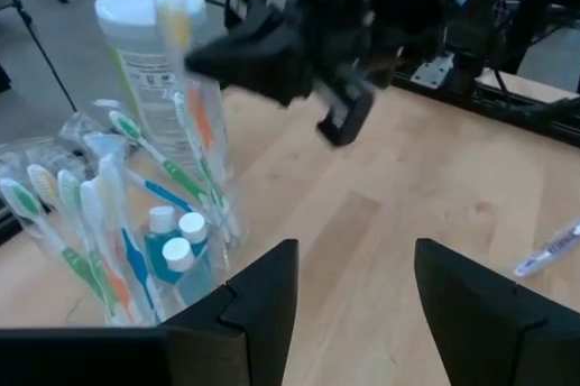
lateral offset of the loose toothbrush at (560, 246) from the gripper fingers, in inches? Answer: right: 11.2 in
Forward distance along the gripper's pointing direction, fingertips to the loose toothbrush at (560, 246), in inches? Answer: 11.7 in
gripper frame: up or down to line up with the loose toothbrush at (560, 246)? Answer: down
